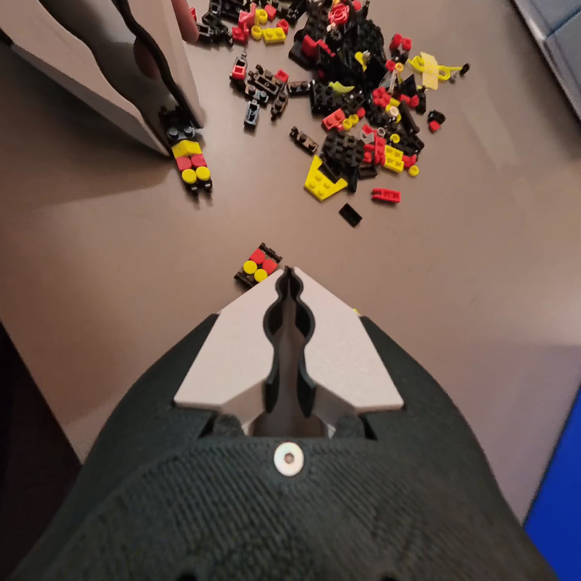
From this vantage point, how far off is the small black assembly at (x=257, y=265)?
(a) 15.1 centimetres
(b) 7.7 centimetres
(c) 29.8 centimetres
a
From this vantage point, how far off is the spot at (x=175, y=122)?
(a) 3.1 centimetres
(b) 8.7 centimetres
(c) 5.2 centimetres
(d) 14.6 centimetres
d
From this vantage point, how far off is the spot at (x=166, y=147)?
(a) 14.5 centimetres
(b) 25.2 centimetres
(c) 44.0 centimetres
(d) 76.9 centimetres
a
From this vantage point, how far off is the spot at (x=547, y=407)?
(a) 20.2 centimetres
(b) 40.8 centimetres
a
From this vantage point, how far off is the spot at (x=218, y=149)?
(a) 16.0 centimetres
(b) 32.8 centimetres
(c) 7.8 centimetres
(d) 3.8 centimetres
a
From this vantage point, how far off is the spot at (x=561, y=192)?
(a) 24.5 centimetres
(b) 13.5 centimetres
a
